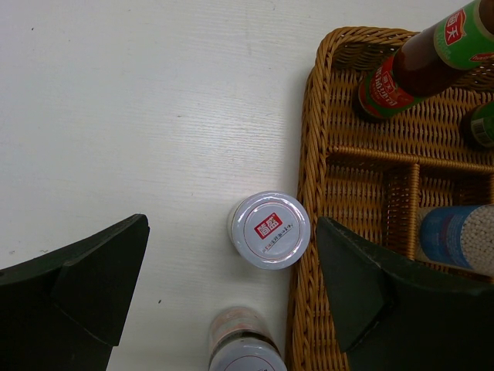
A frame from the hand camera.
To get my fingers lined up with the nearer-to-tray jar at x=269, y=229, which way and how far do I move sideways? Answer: About 3 centimetres to the right.
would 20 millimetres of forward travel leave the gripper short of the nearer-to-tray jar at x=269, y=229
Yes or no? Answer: yes
